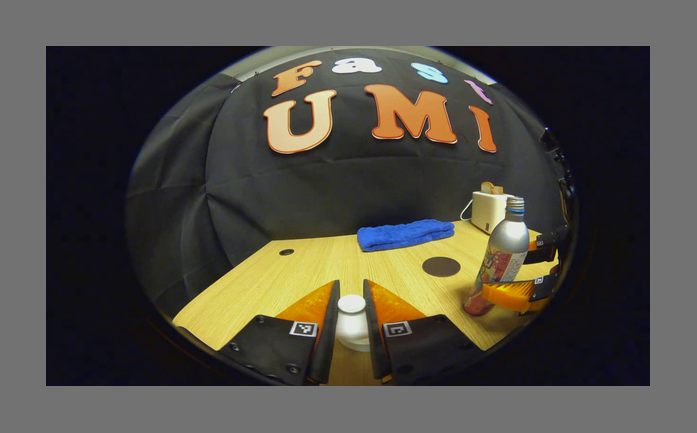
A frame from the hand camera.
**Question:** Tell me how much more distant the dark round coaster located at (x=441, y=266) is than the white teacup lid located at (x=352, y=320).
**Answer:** 21.0 cm

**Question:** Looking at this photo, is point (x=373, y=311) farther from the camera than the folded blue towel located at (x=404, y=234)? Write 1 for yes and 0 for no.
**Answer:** 0

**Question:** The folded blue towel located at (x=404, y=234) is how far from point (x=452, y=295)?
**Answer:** 32.3 cm

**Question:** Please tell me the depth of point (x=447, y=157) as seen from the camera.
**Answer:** 45.2 cm

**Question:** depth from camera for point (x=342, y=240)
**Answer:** 60.9 cm

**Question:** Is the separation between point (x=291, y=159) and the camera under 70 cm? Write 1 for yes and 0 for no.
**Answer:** 1

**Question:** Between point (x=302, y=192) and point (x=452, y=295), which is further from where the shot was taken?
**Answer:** point (x=302, y=192)

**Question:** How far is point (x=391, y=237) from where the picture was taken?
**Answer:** 49.6 cm

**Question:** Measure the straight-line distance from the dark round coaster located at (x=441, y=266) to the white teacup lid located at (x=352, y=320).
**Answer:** 30.9 cm

